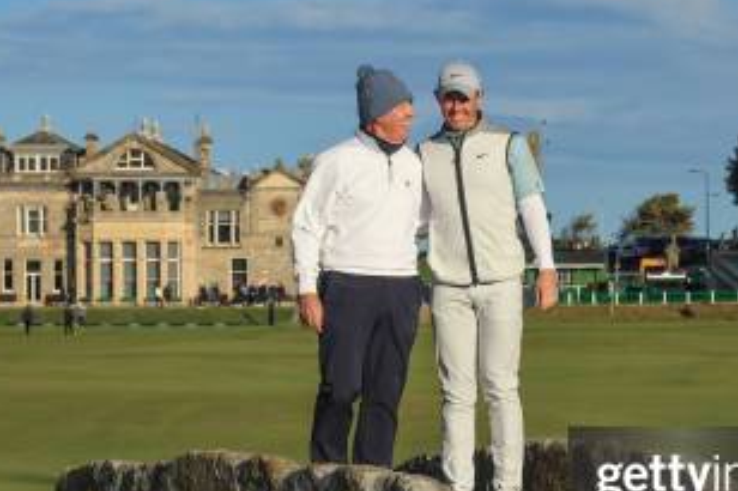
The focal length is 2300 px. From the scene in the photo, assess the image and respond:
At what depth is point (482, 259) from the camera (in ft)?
42.2

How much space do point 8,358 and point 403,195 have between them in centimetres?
5379

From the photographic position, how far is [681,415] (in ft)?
129

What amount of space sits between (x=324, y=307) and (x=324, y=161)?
0.84 m

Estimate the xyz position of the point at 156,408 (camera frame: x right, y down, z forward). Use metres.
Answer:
(-3.88, 2.99, 42.11)

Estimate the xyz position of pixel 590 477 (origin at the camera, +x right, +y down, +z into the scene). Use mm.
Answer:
(1310, 1373, 13502)

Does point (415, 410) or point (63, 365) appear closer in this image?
point (415, 410)

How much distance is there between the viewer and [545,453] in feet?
48.1

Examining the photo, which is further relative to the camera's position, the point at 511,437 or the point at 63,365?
the point at 63,365

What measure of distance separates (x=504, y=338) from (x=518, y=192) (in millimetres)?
838

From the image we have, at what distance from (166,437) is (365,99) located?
78.4 feet

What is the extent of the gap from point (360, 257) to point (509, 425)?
1.29 metres

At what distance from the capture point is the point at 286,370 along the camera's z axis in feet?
186

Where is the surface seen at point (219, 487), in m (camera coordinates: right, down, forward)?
(-0.87, 1.40, 13.31)

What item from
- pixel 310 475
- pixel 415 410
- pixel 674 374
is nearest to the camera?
pixel 310 475

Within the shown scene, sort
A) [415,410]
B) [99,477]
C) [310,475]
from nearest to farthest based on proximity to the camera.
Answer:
[310,475] < [99,477] < [415,410]

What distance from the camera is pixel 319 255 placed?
13272 mm

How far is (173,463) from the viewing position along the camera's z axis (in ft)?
45.3

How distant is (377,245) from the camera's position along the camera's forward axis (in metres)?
13.2

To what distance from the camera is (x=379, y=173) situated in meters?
13.2

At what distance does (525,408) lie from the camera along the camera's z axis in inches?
1648

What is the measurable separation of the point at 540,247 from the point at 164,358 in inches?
2007

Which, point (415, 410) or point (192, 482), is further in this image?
point (415, 410)
